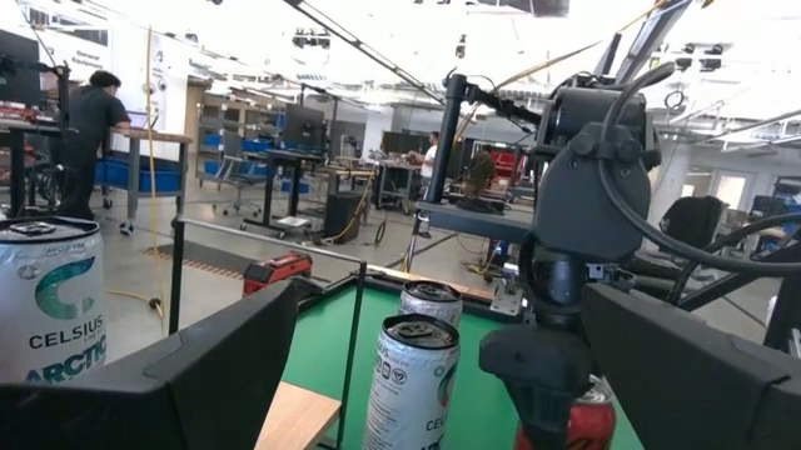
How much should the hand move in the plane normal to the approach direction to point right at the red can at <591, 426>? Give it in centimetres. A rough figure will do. right 12 centimetres, down 17 centimetres
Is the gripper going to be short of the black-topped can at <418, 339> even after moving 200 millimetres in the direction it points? no
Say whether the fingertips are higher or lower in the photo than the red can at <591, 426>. higher
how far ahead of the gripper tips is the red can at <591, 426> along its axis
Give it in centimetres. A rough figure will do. 12 centimetres
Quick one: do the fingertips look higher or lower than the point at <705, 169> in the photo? lower
